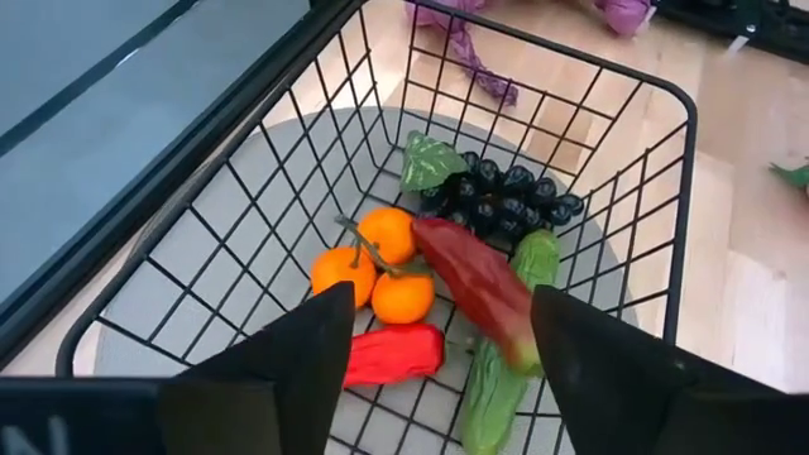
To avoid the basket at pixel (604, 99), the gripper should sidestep left.
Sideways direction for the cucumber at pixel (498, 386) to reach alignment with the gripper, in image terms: left.
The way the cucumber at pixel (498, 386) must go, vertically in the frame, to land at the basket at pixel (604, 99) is up.
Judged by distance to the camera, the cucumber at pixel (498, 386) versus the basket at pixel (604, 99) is closer.
